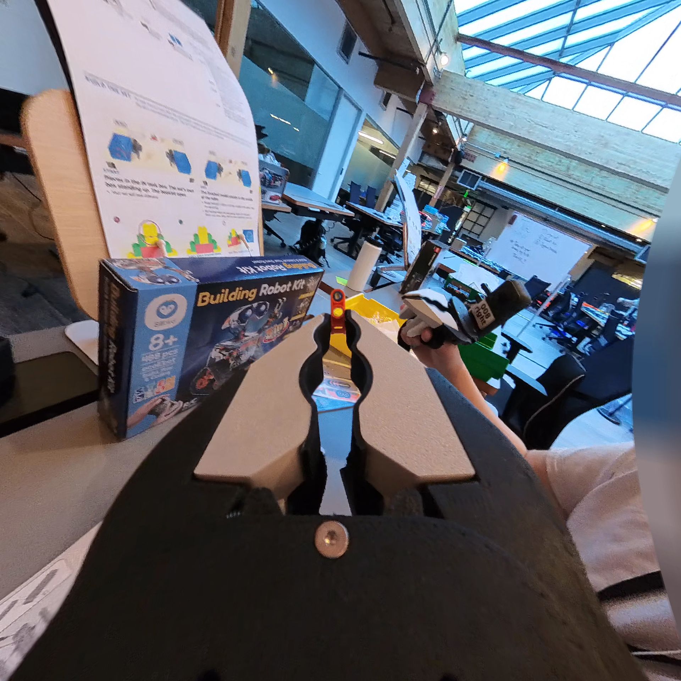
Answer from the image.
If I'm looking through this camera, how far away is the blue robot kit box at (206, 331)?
0.36 meters

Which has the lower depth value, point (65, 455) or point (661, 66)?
Point (65, 455)

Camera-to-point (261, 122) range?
4.65 meters

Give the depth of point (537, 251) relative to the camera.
3.41 meters

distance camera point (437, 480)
0.06 meters

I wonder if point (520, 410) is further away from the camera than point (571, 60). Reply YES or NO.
NO

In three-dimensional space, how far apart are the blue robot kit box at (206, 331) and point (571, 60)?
7.61 meters

